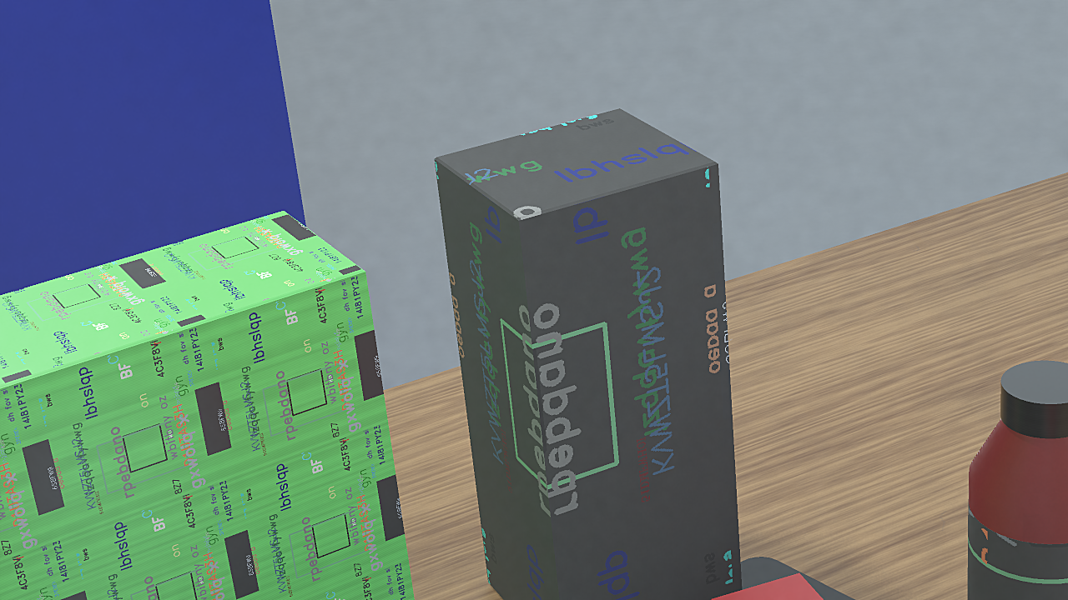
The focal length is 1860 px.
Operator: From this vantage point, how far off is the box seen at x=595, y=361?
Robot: Maybe 25.4 inches.
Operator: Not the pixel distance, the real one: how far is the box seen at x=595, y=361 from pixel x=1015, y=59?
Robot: Best guess: 108.2 inches.
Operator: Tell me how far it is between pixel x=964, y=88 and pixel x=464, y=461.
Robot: roughly 96.4 inches
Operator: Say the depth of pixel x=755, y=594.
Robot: It's 26.1 inches away.
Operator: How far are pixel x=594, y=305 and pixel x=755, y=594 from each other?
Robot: 4.8 inches or so.
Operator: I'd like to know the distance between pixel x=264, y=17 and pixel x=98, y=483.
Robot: 63.7 inches or so.
